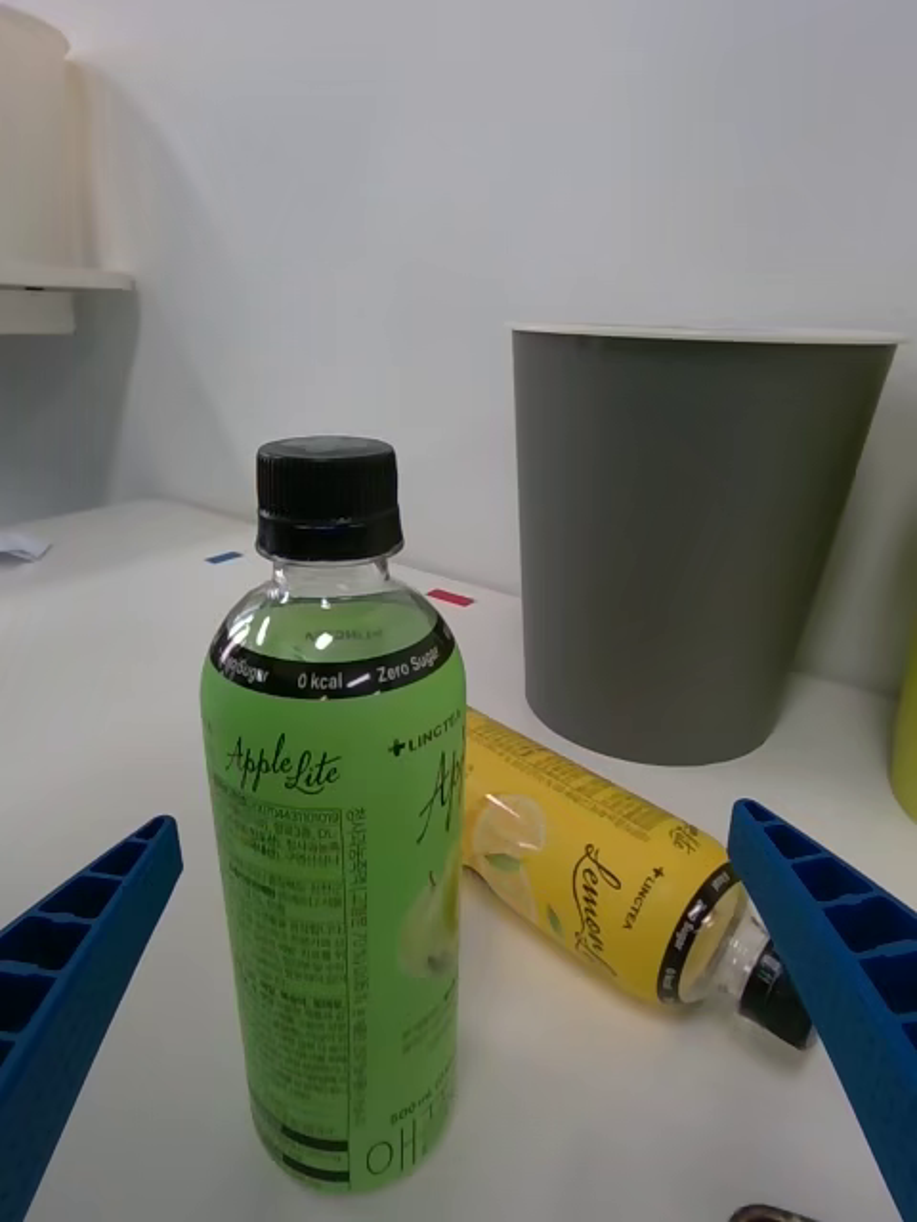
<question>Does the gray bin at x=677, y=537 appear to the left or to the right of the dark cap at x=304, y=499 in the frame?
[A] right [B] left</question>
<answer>A</answer>
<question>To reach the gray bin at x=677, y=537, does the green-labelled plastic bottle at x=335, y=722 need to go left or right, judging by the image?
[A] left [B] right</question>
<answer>B</answer>
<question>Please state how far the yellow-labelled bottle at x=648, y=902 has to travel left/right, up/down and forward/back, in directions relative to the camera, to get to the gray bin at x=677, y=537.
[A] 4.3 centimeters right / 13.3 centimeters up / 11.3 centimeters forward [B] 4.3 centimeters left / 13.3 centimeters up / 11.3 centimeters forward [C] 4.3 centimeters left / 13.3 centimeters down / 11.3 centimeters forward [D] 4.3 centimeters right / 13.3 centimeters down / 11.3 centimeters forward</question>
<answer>A</answer>
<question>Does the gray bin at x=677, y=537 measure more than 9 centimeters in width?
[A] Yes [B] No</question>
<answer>A</answer>
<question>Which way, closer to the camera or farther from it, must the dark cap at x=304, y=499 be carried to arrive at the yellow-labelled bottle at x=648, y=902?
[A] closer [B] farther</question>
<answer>B</answer>
